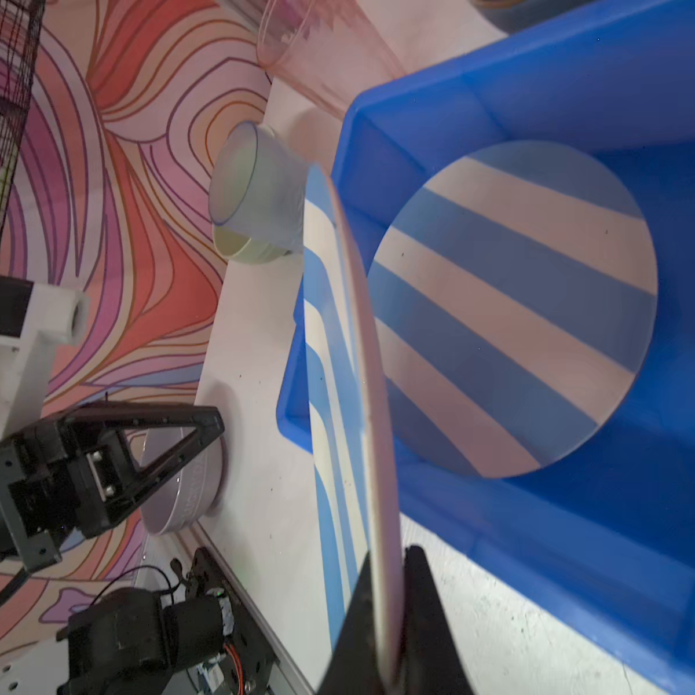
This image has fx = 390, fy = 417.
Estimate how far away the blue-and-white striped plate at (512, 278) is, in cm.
23.1
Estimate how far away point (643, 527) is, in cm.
20.9
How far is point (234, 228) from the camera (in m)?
0.321
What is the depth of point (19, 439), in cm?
20.3
